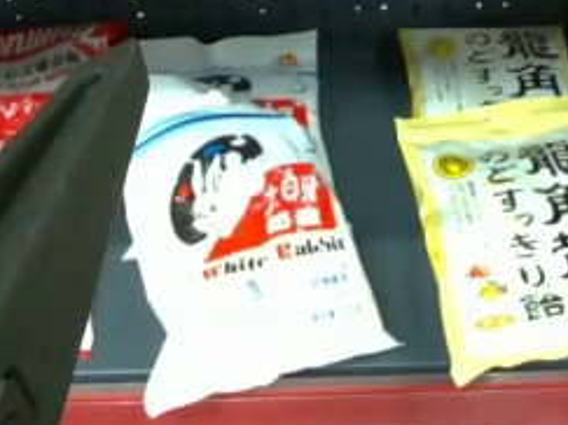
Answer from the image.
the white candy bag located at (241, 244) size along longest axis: 180mm
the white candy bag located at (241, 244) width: 124mm
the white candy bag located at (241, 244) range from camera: 434mm
